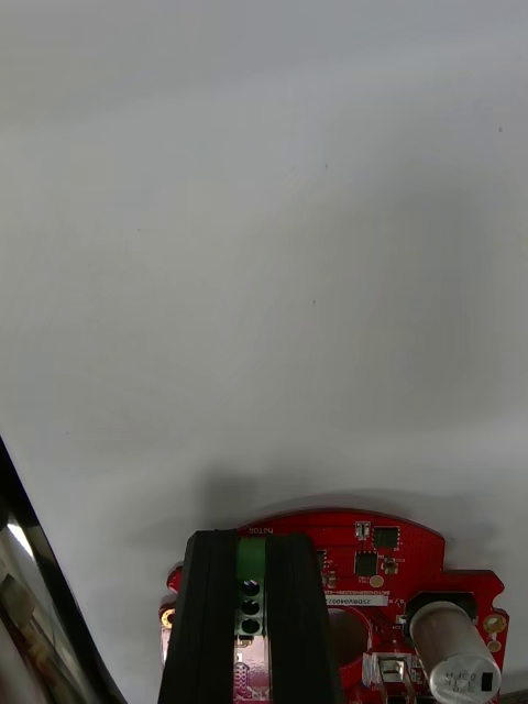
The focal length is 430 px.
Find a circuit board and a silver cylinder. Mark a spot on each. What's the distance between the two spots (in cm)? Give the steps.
Circuit board: pixel (371, 578), depth ≈ 11.0 cm
Silver cylinder: pixel (455, 661), depth ≈ 9.8 cm
Gap across the image ≈ 2.0 cm
Depth gap = 11.0 − 9.8 = 1.2 cm
Total distance = √(gap across the image² + depth gap²) = √(2.0² + 1.2²) = 2.3 cm
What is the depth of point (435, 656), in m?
0.100
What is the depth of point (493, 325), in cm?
9.6
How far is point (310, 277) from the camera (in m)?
0.089
